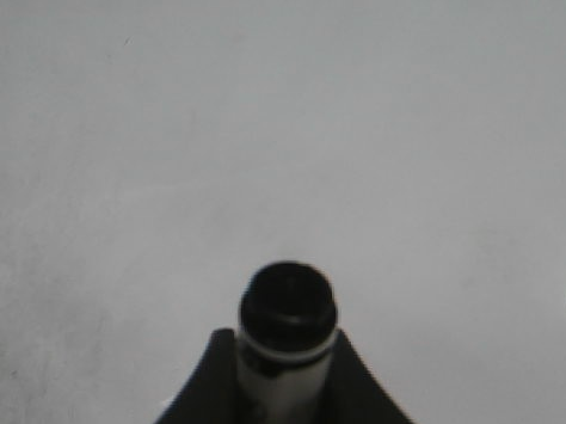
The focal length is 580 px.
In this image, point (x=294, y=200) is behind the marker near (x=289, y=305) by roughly 14 centimetres.
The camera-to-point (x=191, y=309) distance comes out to 22 centimetres.
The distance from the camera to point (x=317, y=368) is 9 centimetres.
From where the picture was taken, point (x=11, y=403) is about 22 centimetres away.
